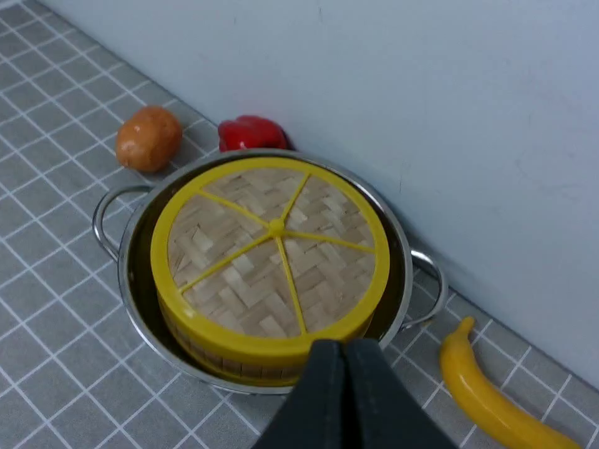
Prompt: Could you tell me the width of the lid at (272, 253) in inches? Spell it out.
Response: Nine inches

